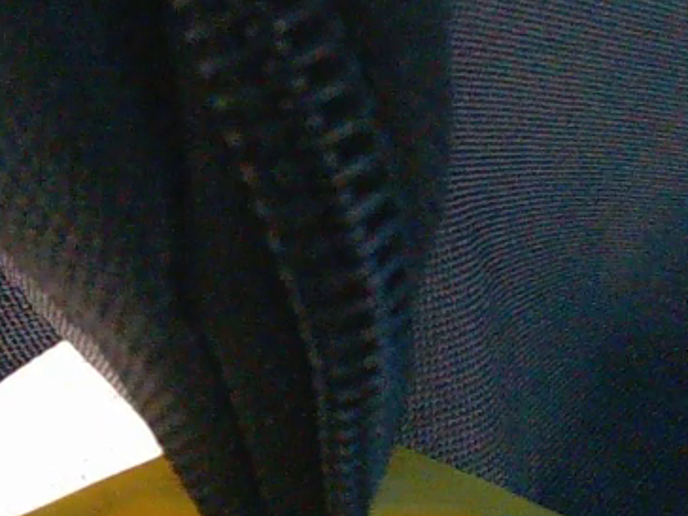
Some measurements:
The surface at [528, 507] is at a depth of 7.4cm.
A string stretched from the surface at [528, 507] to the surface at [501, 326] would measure 8.1cm.
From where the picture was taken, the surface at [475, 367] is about 14.7cm away.
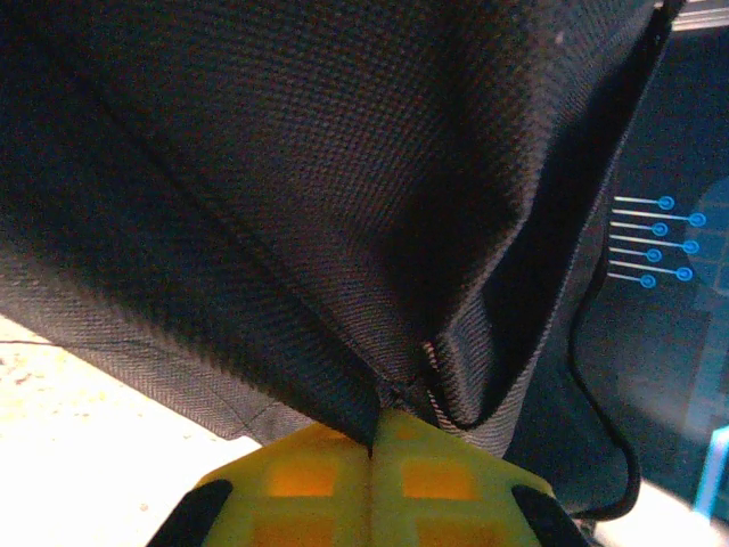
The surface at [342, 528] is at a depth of 5.5cm.
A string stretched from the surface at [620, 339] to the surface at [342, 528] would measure 69.6cm.
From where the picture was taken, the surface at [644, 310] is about 62.2cm away.
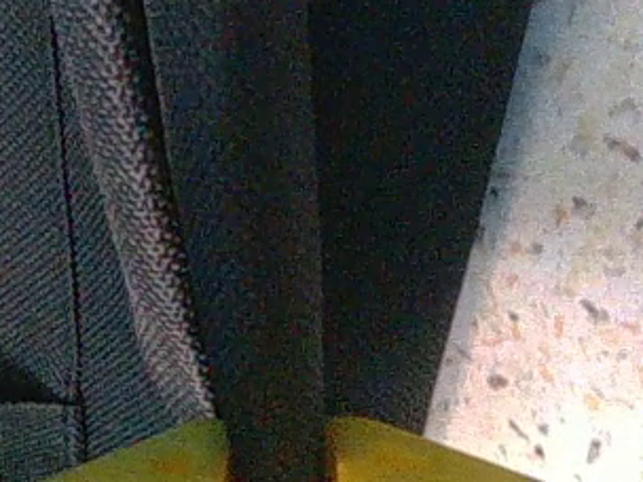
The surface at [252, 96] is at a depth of 7.9cm.
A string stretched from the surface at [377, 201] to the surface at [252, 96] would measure 5.2cm.
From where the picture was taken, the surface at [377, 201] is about 12.7cm away.
